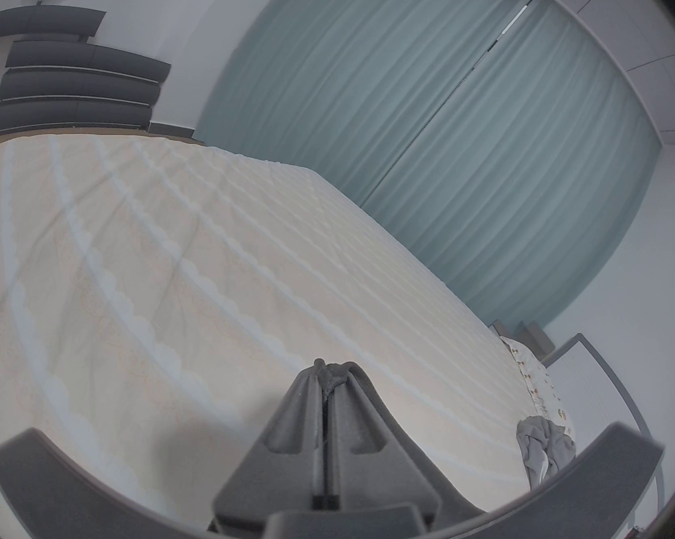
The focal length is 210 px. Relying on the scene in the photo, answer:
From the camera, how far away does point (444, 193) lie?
1.166 m

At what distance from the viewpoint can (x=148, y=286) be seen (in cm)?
13.6

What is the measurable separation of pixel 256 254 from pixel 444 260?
4.322 ft

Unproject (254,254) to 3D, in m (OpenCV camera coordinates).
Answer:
(-0.107, -0.020, 0.261)

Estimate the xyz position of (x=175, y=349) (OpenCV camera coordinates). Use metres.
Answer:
(-0.116, 0.059, 0.122)

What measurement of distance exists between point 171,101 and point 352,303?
2.015 meters

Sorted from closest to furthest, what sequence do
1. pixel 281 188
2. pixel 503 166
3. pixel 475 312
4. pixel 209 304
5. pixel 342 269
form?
pixel 209 304, pixel 342 269, pixel 281 188, pixel 503 166, pixel 475 312

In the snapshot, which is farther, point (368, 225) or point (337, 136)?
point (337, 136)

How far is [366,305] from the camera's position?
34.8 centimetres

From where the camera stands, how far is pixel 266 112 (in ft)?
4.107

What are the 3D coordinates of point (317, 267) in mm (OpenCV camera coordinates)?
(-32, -3, 337)

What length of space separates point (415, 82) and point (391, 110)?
0.245 metres

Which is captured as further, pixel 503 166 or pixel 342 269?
pixel 503 166

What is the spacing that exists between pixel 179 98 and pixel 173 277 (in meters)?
1.965

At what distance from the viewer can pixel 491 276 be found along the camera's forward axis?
4.094 feet

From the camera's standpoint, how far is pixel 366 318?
31.8 cm

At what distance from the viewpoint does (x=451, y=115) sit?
987 mm

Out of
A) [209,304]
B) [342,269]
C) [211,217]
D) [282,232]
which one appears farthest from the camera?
[342,269]

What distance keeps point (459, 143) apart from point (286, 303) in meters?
1.371

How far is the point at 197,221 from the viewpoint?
9.04 inches

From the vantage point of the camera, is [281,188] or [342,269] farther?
[281,188]

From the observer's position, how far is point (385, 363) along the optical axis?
10.45 inches

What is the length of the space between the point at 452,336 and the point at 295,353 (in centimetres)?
49.8
